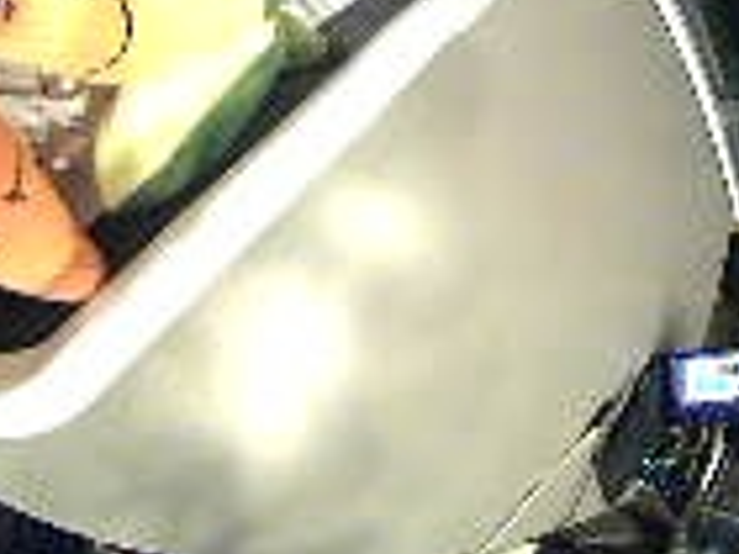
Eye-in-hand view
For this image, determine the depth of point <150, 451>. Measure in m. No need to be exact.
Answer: 0.27
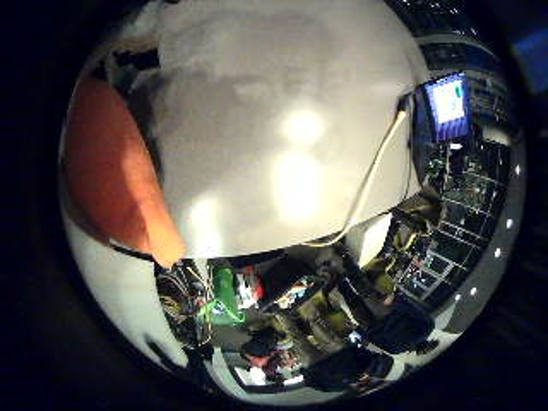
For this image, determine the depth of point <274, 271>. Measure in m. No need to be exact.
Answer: 0.94
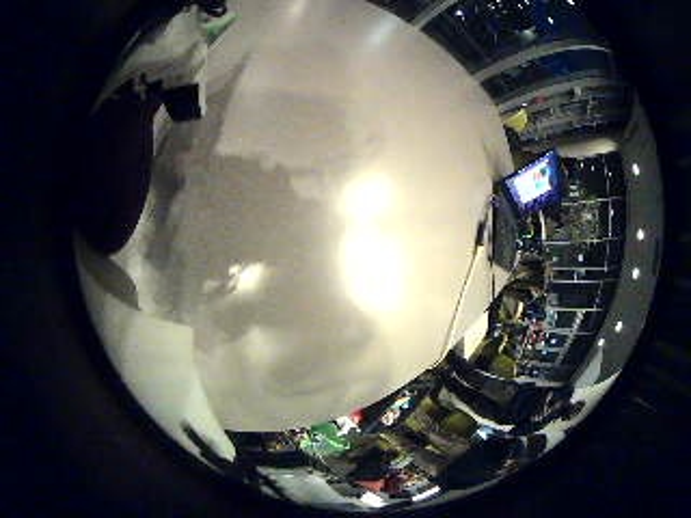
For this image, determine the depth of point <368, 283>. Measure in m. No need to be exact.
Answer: 0.18
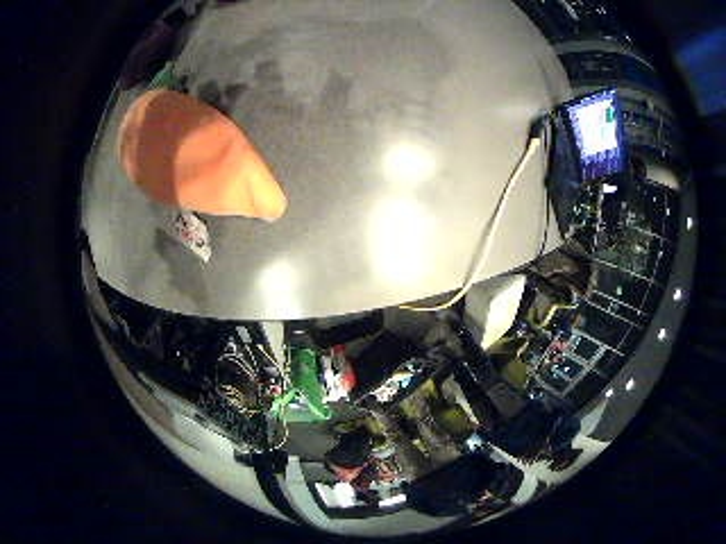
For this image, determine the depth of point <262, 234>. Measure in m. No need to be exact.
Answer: 0.10
